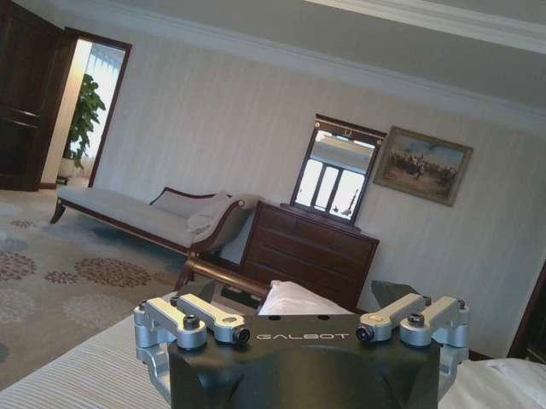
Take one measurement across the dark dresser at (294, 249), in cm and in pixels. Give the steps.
Real span: about 112.3 cm
Endpoints: (249, 235), (367, 272)
Span in pixels = sqrt((367 - 249)^2 + (272 - 235)^2) = 124 px
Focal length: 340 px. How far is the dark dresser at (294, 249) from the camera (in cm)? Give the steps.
Distance = focal length * real span / span in pixels = 340 * 112.3 / 124 = 307.9 cm
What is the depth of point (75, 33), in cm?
393.1
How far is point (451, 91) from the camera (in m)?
3.222
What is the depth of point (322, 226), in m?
3.038
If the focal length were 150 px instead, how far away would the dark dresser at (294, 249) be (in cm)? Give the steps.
Distance = focal length * real span / span in pixels = 150 * 112.3 / 124 = 135.8 cm
